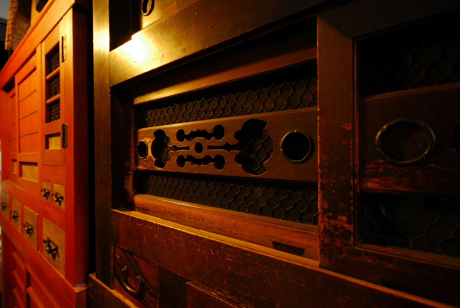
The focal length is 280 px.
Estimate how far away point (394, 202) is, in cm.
38.7
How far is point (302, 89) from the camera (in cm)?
47.2
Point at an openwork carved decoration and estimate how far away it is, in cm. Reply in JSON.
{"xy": [235, 146], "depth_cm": 55.4}
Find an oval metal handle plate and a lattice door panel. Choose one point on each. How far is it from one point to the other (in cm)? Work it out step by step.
Oval metal handle plate: at (410, 122), depth: about 35.3 cm
Lattice door panel: at (235, 146), depth: about 55.5 cm
Gap across the image: about 22.2 cm
Depth gap = 55.5 - 35.3 = 20.2 cm
Distance = sqrt(gap across the image^2 + depth gap^2) = sqrt(22.2^2 + 20.2^2) = 30.0 cm
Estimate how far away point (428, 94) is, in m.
0.345
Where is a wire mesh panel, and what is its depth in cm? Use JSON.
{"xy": [235, 194], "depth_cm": 56.6}
